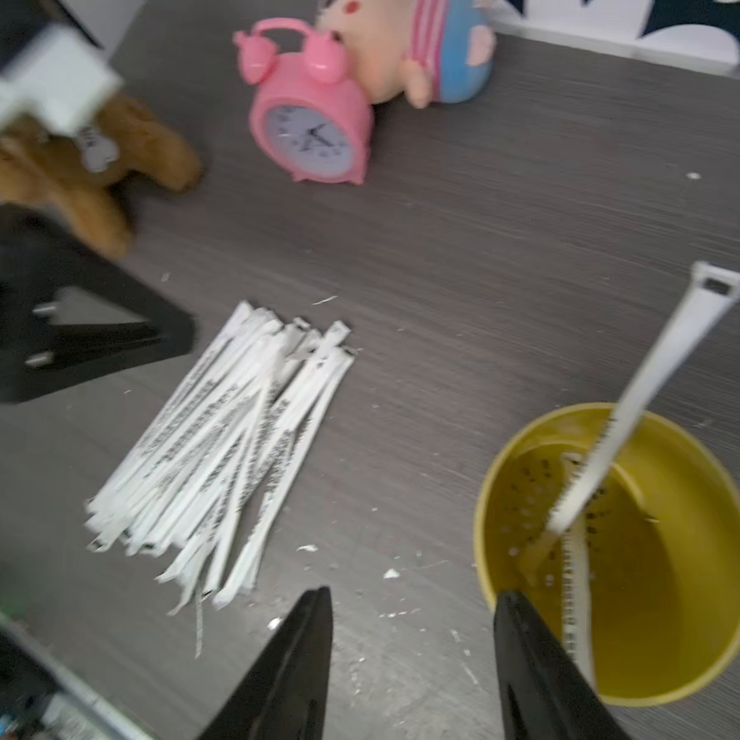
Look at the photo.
From the fingertips, the distance to the striped plush doll comes to forty-two centimetres.
The forward offset of the yellow cup from the gripper's fingertips along the tool axis is ten centimetres.
The pink alarm clock lies roughly thirty-eight centimetres from the fingertips.
